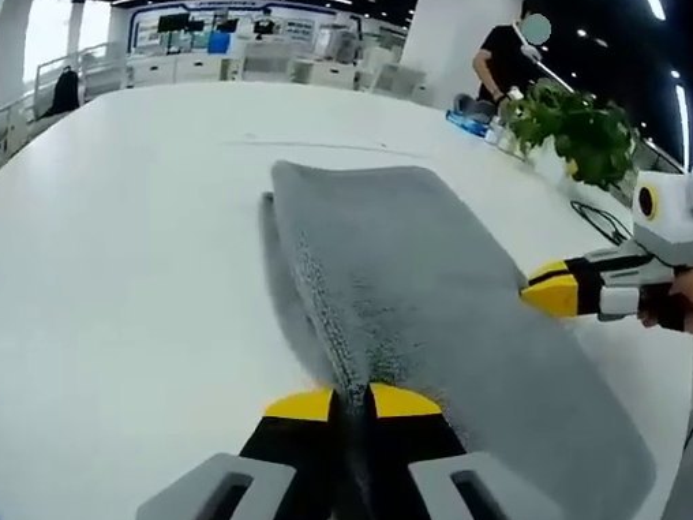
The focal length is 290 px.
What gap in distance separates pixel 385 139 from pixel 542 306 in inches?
14.73

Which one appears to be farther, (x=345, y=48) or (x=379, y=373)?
(x=345, y=48)

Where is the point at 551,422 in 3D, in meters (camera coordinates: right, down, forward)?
(0.113, 0.092, 0.112)

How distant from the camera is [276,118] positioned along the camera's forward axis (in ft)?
1.467

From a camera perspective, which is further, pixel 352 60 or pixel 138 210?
pixel 352 60

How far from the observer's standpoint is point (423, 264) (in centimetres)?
18.2

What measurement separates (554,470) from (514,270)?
157 millimetres

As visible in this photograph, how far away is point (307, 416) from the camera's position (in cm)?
8.4

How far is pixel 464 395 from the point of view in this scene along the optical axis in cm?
12.0

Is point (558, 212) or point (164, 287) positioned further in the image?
point (558, 212)

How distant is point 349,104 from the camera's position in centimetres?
65.9

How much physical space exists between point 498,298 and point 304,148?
0.963 feet

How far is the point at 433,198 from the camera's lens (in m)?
0.246

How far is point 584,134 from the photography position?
45.3cm

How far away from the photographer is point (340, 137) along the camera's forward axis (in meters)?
0.419

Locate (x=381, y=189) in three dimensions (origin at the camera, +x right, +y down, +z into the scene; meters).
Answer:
(0.029, -0.060, 0.239)

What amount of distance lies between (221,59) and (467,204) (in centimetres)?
250.1
